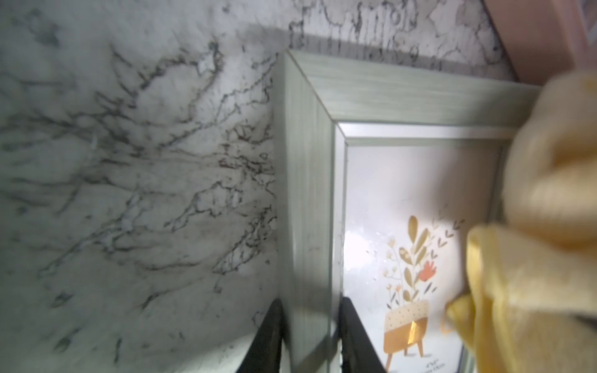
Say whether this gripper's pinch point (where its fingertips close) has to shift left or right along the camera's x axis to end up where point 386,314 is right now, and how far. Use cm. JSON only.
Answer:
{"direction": "right", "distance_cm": 4.0}

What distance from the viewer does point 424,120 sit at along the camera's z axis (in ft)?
0.249

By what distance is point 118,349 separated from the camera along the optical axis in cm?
7.3

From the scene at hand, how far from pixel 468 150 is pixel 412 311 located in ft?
0.258

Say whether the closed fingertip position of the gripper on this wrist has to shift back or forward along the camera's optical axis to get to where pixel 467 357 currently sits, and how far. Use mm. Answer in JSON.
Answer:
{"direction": "forward", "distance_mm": 37}

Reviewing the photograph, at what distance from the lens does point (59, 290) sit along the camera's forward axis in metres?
0.063

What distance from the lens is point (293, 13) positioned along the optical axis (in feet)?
0.234

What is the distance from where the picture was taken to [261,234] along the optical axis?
0.083m

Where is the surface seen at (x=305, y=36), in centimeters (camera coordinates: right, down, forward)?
(0.1, -5.0, 7.4)

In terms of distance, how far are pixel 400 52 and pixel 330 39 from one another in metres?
0.032

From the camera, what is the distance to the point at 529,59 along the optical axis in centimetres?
10.3

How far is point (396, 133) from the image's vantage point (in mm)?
74

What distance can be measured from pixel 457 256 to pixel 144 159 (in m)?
0.145

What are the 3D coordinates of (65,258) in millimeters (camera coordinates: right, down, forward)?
(-71, 19, 62)

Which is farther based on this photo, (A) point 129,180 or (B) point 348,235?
(B) point 348,235

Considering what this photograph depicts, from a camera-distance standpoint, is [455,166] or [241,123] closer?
[241,123]

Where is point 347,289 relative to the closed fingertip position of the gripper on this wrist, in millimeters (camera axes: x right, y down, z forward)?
(19, -10, -5)

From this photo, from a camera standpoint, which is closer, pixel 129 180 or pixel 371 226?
pixel 129 180

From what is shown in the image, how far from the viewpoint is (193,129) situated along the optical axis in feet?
0.222

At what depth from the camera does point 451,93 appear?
76 millimetres

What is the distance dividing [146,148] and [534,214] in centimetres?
12.9

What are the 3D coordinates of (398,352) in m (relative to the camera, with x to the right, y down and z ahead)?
(0.050, 0.081, 0.110)

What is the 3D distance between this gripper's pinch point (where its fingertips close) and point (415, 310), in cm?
5.9

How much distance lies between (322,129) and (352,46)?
0.040m

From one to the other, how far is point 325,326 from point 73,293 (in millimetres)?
81
